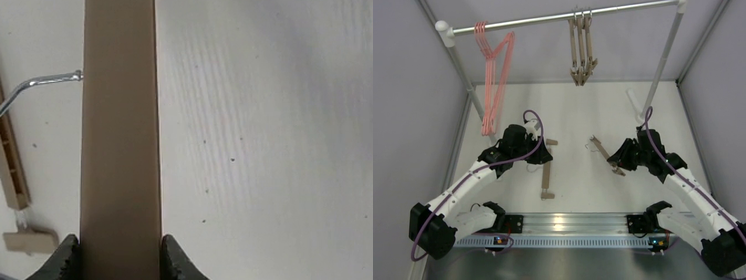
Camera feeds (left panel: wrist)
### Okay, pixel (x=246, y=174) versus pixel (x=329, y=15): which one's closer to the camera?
Pixel (x=329, y=15)

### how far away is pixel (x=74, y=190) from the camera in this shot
Approximately 35.8 cm

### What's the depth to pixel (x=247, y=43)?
Approximately 24.3 cm

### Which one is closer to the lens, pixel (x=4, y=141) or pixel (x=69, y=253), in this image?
Pixel (x=69, y=253)

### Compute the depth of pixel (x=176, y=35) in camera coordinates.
Approximately 26.5 cm

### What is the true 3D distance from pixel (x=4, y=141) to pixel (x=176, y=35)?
Approximately 20.2 cm

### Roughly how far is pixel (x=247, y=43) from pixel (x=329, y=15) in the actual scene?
Approximately 4.3 cm

